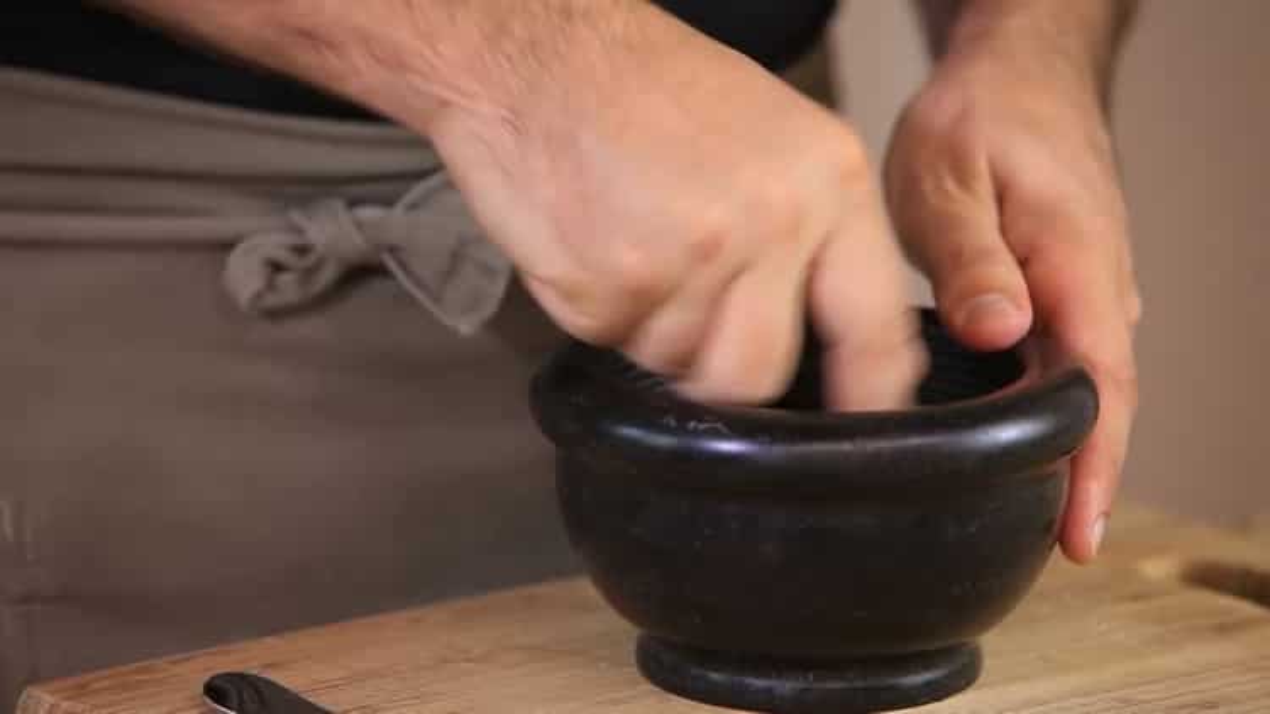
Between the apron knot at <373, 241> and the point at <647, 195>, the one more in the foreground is the point at <647, 195>.
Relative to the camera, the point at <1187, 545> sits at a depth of 984mm.
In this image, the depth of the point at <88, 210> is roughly 920mm.
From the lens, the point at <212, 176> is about 929mm away.
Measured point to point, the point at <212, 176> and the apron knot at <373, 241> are 59mm apart.
